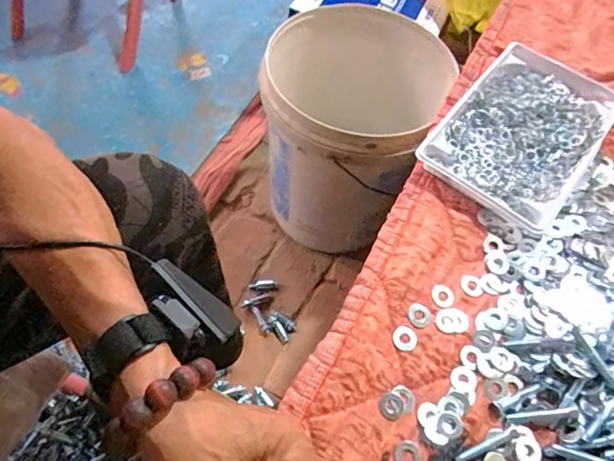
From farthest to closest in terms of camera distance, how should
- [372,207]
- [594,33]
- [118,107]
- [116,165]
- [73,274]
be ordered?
[118,107] → [372,207] → [594,33] → [116,165] → [73,274]

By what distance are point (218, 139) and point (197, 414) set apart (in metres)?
0.885

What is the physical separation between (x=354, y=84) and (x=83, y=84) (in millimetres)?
656

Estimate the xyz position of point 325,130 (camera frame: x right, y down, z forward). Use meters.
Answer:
(0.026, -0.141, 0.681)

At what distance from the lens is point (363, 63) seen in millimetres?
874

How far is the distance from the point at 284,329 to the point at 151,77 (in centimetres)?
68.0

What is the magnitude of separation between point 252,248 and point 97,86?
0.548 meters

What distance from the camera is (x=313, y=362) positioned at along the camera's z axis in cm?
42.0

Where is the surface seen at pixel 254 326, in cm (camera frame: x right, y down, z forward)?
(-9.9, 17.9, 89.9)

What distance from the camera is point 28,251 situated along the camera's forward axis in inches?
12.68

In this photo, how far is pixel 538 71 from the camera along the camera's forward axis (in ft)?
1.911

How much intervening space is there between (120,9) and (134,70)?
0.199 meters

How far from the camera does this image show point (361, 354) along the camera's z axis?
1.380 feet

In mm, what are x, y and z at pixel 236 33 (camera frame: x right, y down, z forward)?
(-174, -483, 1185)

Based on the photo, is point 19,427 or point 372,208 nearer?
point 19,427

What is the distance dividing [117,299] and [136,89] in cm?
94.2

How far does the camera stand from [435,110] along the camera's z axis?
2.707 ft

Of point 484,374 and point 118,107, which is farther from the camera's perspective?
point 118,107

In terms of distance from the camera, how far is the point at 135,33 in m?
1.109

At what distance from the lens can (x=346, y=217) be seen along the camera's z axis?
2.771 ft

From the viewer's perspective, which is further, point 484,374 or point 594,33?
point 594,33

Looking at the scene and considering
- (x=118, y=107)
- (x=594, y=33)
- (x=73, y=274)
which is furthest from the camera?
(x=118, y=107)

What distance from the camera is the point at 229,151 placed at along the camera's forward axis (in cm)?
108.6
